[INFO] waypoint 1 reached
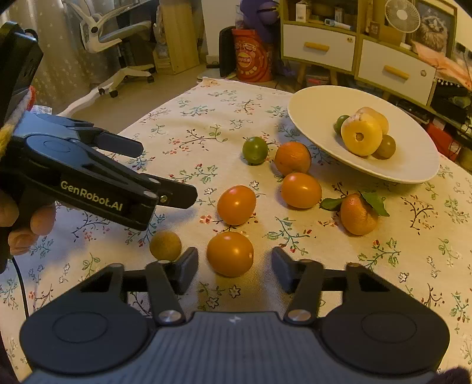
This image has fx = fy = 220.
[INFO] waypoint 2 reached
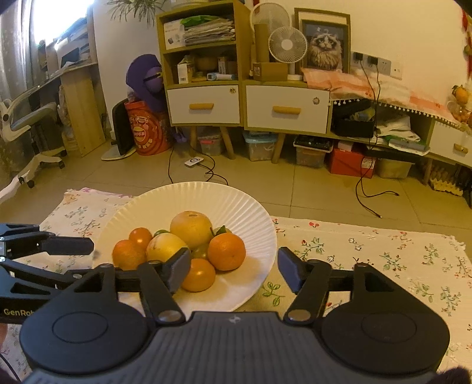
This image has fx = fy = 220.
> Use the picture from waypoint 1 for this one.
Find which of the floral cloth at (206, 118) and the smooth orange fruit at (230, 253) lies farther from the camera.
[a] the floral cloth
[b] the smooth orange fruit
[a]
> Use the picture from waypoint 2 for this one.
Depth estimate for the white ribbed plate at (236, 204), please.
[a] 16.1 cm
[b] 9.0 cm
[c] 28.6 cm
[c]
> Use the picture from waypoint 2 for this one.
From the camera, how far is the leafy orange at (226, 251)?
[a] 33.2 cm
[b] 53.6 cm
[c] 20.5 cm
[c]
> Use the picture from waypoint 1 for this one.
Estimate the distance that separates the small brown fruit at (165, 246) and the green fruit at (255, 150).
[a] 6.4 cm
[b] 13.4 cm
[b]
